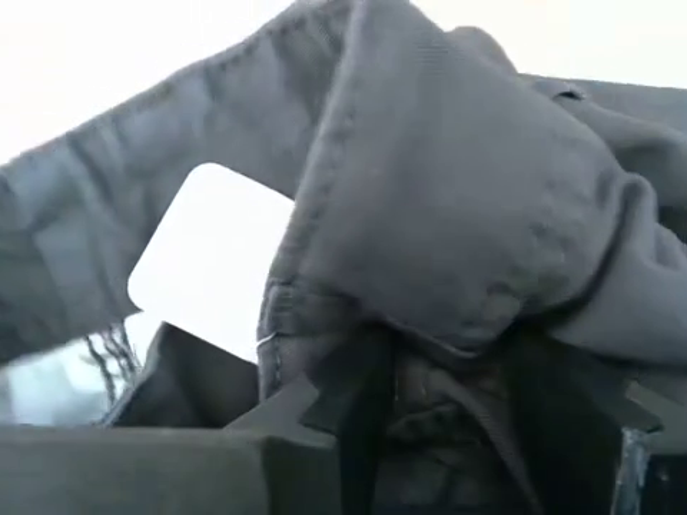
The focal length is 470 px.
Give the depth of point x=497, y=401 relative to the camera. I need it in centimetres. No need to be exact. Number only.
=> 9
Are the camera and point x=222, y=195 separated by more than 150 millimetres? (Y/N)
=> N
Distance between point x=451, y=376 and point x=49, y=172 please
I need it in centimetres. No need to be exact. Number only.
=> 11
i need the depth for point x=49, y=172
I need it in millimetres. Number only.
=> 127
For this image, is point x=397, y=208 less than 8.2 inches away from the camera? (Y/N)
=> Y
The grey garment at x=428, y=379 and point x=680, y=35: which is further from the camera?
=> point x=680, y=35
